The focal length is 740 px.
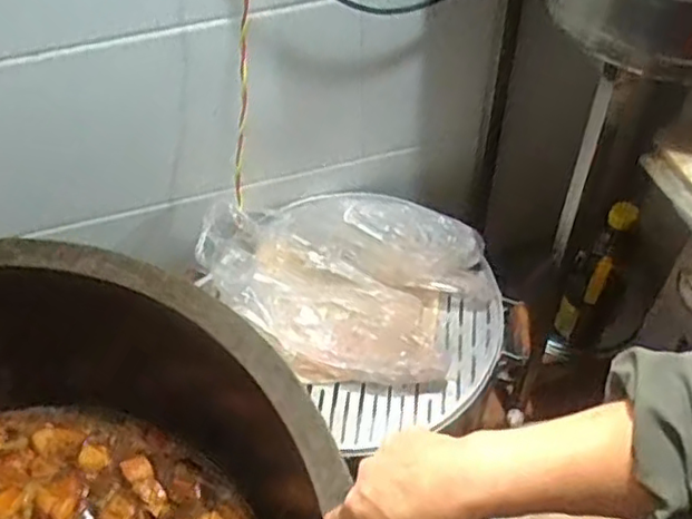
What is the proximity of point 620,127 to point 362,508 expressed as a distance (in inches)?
25.71

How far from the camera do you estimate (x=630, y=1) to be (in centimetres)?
74.5

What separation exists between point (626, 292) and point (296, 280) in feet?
2.18

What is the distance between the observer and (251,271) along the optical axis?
108.3 centimetres

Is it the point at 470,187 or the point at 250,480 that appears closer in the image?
the point at 250,480

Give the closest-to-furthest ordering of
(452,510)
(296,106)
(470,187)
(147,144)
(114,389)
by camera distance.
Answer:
(452,510)
(114,389)
(147,144)
(296,106)
(470,187)

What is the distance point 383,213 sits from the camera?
1.15m

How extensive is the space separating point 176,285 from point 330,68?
564 millimetres

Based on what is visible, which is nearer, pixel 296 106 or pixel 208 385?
pixel 208 385

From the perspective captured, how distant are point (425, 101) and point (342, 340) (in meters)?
0.46

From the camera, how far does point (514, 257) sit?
64.99 inches

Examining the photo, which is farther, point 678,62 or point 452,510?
point 678,62

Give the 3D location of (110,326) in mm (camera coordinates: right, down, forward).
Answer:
(-302, 87, 953)

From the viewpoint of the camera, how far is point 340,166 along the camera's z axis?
4.435 feet

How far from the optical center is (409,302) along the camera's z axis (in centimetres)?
105.5

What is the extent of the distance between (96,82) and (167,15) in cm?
15.8

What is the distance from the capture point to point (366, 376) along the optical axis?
1030 mm

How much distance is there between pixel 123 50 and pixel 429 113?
54.0cm

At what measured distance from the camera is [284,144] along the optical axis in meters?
1.30

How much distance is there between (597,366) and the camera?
1344mm

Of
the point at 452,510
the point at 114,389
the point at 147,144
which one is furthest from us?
the point at 147,144

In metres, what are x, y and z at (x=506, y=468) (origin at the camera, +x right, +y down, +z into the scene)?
(0.097, 0.126, 0.445)

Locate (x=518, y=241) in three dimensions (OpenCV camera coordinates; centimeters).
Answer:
(37.8, -4.0, 161.3)
